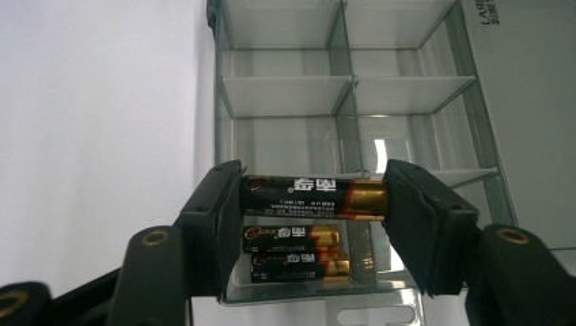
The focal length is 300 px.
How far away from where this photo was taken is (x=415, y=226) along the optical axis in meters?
0.08

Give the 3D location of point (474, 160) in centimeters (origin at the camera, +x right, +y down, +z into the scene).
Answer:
(11.4, -0.2, 17.7)

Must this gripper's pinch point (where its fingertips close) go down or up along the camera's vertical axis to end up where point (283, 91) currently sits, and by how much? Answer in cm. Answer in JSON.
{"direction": "up", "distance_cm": 4.5}

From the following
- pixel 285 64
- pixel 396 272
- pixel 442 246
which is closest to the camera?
pixel 442 246

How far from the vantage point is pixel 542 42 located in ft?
0.67

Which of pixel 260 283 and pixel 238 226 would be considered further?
pixel 260 283

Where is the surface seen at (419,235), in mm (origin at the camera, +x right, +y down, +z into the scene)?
(34, 18, 75)

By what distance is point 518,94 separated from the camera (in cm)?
19.2

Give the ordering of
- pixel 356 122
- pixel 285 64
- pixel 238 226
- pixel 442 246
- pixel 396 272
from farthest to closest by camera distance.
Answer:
pixel 285 64
pixel 396 272
pixel 356 122
pixel 238 226
pixel 442 246

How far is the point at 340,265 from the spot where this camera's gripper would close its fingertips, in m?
0.06

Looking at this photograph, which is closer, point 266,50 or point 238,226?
point 238,226

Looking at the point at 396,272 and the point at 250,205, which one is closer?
the point at 250,205

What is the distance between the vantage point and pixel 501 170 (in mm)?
132

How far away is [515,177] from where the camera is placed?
0.581 ft

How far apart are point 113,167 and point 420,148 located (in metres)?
0.18

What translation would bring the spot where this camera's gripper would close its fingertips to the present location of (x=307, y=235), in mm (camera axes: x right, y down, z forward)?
(1, 27, 34)

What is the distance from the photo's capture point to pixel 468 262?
6.8cm

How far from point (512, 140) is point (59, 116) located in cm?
27.6

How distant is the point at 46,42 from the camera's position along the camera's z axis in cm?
18.4

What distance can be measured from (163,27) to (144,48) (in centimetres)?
1.9

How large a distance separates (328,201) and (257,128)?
0.316 ft

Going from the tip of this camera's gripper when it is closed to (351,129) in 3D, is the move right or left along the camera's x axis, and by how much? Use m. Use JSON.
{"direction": "right", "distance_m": 0.023}

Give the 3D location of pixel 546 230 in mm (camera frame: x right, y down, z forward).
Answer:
(151, 39, 170)

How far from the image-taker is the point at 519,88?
193 millimetres

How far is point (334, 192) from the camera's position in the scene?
9.0cm

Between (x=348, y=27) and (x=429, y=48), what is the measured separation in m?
0.06

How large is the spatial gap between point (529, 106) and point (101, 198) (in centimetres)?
26.7
